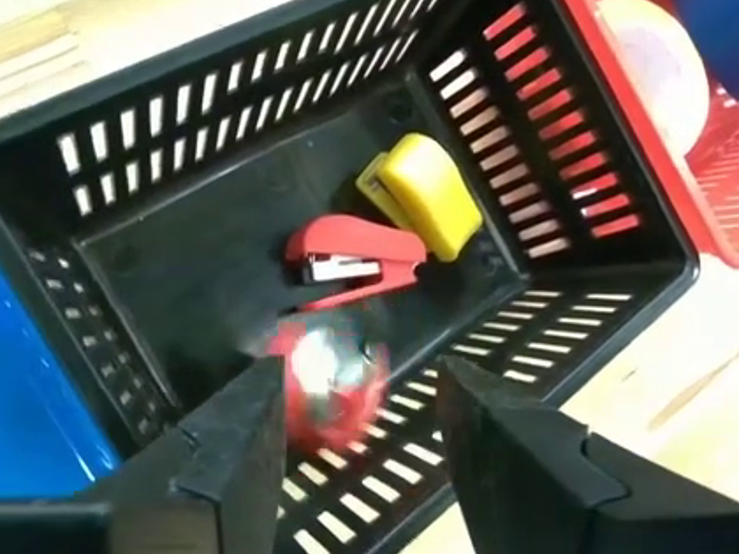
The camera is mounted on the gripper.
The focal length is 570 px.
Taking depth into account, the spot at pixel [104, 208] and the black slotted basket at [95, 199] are 0.7 centimetres apart.
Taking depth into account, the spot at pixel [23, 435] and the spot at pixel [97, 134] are 8.2 centimetres apart.
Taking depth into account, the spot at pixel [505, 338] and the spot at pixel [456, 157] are 6.6 centimetres apart.
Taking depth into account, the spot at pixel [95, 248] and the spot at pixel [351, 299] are 7.4 centimetres apart.
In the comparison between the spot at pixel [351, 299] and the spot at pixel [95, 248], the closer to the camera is the spot at pixel [95, 248].
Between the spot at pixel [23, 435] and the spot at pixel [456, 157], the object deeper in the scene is the spot at pixel [456, 157].
